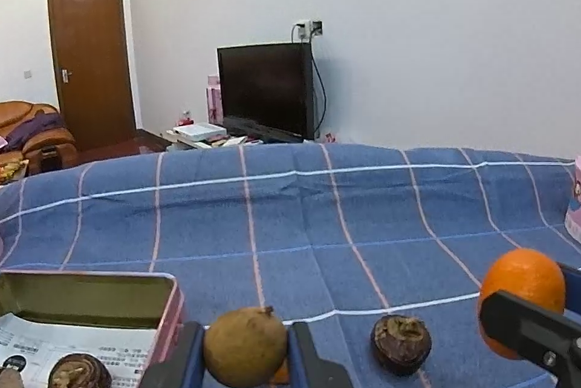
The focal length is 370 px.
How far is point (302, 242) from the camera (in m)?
0.330
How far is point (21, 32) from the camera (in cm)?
297.0
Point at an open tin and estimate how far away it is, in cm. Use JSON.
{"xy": [87, 289], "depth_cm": 22.5}
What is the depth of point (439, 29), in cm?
98.7
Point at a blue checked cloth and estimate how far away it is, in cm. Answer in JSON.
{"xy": [376, 219], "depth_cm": 34.8}
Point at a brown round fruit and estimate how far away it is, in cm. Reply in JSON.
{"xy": [245, 347], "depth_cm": 10.4}
